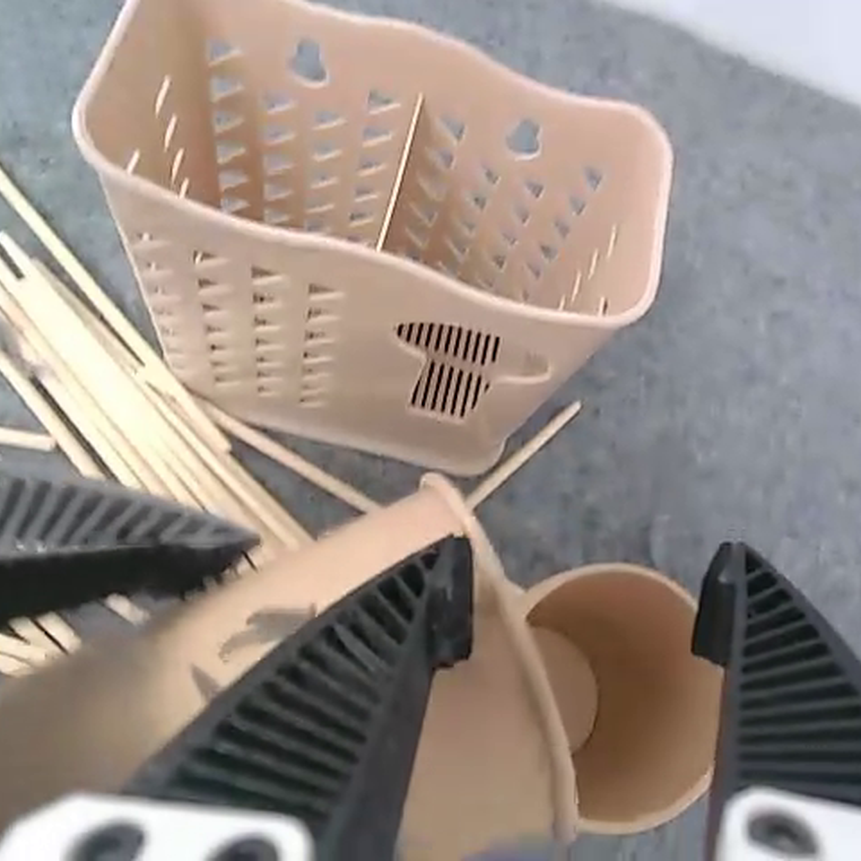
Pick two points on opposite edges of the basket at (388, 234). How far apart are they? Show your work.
True size ≈ 13.9 cm
Edges: (89, 164), (652, 302)
Apparent size = √((652 − 89)² + (302 − 164)²) = 580 px
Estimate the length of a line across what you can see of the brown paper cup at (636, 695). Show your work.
True size ≈ 7.3 cm
Edges: (603, 564), (668, 821)
Apparent size = √((668 − 603)² + (821 − 564)²) = 265 px
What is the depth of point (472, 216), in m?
0.293
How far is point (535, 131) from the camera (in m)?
0.257
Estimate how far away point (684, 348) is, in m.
0.411
